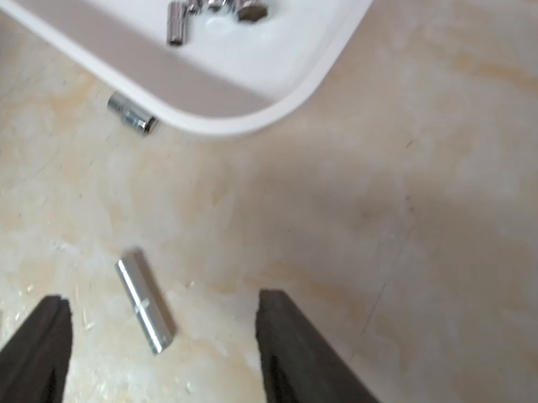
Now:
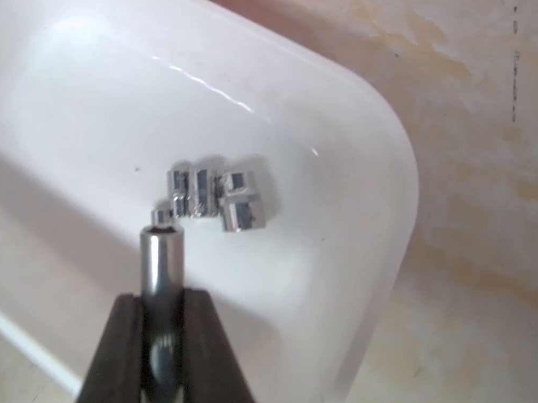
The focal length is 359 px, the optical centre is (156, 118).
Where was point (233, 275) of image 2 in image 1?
[239, 60]
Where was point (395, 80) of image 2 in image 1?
out of view
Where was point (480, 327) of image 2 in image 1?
[474, 106]
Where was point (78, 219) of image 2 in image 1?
[101, 18]
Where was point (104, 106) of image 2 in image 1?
out of view
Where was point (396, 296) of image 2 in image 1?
[394, 81]
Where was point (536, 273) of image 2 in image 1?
[534, 62]
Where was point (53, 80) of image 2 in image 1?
out of view
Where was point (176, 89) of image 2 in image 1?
out of view
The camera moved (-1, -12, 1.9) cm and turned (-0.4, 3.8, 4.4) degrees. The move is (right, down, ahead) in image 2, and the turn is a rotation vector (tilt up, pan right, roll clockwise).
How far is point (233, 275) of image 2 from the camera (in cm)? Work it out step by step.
Match in image 1: (239, 60)
Lens distortion: small, but non-square pixels can throw off triangulation
Depth by eye: about 20.2 cm
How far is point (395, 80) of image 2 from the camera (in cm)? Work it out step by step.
Match in image 1: out of view, so can't triangulate
Depth by eye: about 22.2 cm
